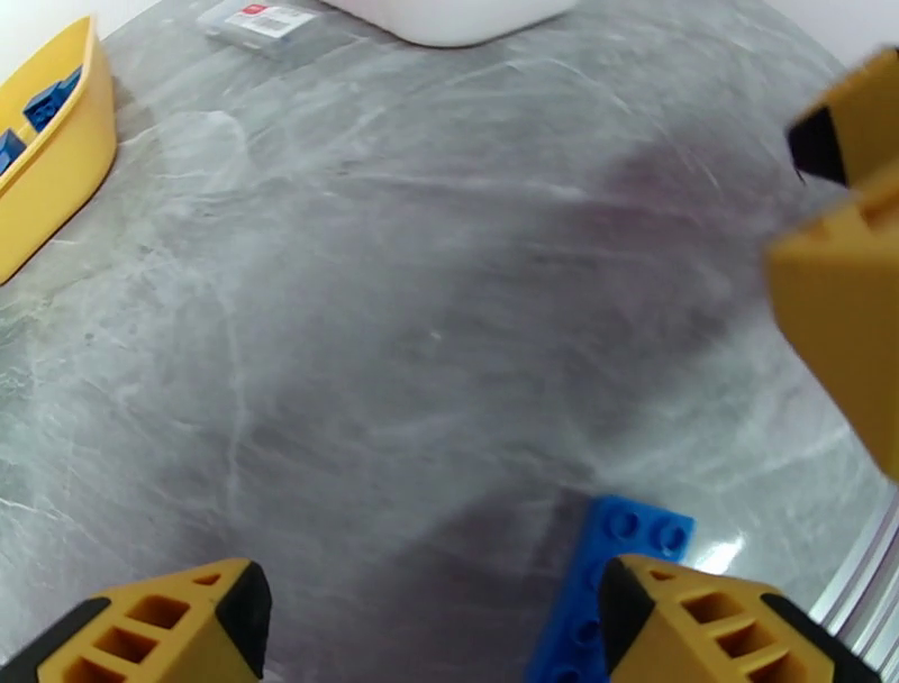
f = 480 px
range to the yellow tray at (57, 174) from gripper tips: 266mm
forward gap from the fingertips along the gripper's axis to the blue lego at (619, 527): 25mm
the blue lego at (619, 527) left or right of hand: Right
